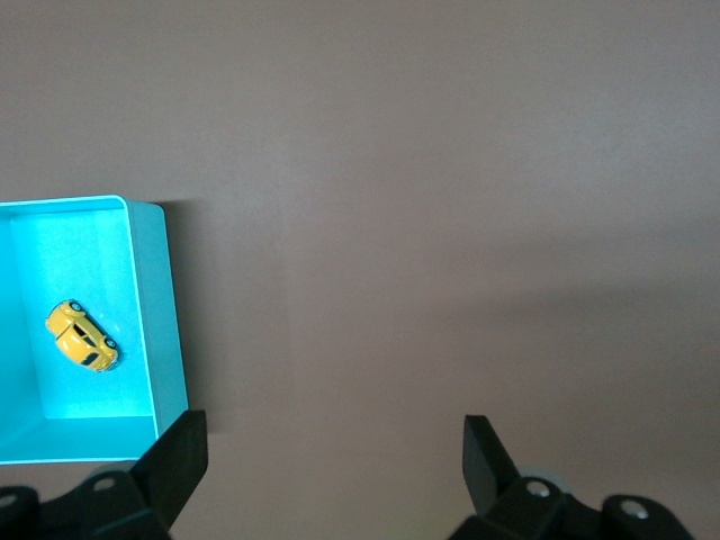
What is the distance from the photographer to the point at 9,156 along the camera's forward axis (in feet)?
1.926

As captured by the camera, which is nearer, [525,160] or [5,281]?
[525,160]

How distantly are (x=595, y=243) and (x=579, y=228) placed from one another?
29 millimetres

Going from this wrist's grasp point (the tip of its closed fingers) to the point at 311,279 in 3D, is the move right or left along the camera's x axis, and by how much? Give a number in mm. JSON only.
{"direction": "left", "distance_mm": 61}

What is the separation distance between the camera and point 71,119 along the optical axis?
57.5 centimetres

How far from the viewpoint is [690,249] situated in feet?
1.835

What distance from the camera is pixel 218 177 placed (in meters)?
0.577

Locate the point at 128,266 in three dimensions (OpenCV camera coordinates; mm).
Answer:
(-325, -12, 601)

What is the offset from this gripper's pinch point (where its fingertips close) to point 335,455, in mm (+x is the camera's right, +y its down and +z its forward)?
(-30, 197, 461)

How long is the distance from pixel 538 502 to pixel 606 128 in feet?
1.864

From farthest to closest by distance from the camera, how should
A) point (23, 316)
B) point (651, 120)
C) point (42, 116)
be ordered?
point (23, 316) > point (42, 116) > point (651, 120)

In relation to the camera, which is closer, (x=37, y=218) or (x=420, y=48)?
(x=420, y=48)

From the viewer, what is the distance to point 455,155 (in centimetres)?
55.7

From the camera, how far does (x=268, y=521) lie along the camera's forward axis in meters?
0.646

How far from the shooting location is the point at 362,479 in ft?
2.062

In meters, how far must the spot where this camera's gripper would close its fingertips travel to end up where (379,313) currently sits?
0.429

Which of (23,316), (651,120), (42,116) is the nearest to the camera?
(651,120)

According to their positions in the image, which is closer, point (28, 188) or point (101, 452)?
point (101, 452)

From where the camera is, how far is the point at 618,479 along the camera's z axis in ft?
1.998

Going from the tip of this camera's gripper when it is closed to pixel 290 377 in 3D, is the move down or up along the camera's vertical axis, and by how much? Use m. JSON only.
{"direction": "down", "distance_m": 0.082}

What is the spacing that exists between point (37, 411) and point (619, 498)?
0.769 metres

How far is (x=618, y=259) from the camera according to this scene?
1.856 ft

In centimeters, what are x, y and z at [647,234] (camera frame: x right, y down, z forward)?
(36.7, -5.2, 55.9)

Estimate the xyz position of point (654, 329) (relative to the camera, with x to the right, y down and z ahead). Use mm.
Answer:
(387, 72, 576)

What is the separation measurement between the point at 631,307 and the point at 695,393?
151mm

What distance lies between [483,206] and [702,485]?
0.498 m

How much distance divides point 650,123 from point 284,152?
0.464 m
